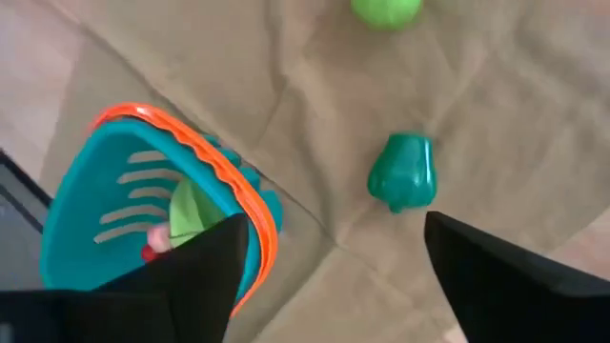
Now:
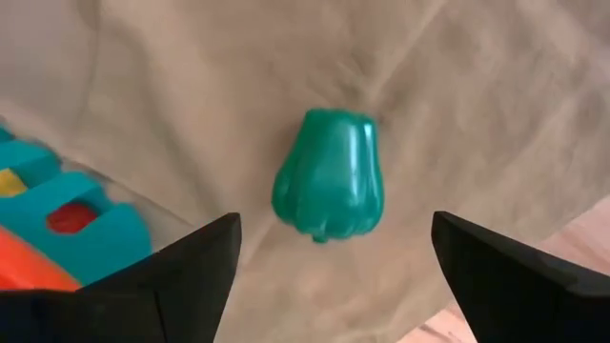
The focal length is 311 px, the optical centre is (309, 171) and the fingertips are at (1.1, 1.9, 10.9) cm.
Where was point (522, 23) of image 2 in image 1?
[526, 85]
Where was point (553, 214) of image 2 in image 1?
[573, 216]
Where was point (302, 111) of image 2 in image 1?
[387, 135]
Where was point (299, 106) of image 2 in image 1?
[387, 133]
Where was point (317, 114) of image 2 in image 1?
[396, 136]
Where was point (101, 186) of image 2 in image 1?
[259, 179]
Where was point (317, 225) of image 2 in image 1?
[393, 197]
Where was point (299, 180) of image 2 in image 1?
[384, 170]
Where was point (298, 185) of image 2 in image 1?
[382, 175]
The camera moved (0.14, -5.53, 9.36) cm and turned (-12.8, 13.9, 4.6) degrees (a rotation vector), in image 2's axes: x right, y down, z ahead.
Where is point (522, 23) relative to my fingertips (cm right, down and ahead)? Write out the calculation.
Same point in image 1: (526, 85)
Lens distortion: small
With the camera's turn undone = (526, 85) rotated by (12.8, -13.9, -4.6) degrees = (432, 6)
Parallax in x = 432 - 522 = -90 px
Pixels from centre = 432 - 309 = 123 px
Depth = (focal length * move right - pixels from centre * move ahead) / parallax = (311 * 0.14 - 123 * 9.36) / (-90) = (43.54 - 1151.28) / (-90) = -1107.74 / (-90) = 12.3 cm
Right of the camera: about 8.6 cm
Down from the camera: about -6.0 cm
From the fingertips = (right, down, depth) - fingertips = (8.6, -6.0, 12.3) - (1.1, 1.9, 10.9) = (7.5, -7.9, 1.4) cm
Between the fingers? no
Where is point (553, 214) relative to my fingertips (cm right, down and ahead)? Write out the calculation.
Same point in image 1: (573, 216)
Lens distortion: small
With the camera's turn undone = (573, 216) rotated by (12.8, -13.9, -4.6) degrees = (463, 129)
Parallax in x = 463 - 553 = -90 px
Pixels from centre = 463 - 309 = 154 px
Depth = (focal length * move right - pixels from centre * move ahead) / parallax = (311 * 0.14 - 154 * 9.36) / (-90) = (43.54 - 1441.44) / (-90) = -1397.9 / (-90) = 15.5 cm
Right of the camera: about 12.3 cm
Down from the camera: about 2.2 cm
From the fingertips = (right, down, depth) - fingertips = (12.3, 2.2, 15.5) - (1.1, 1.9, 10.9) = (11.2, 0.3, 4.6) cm
Between the fingers? no
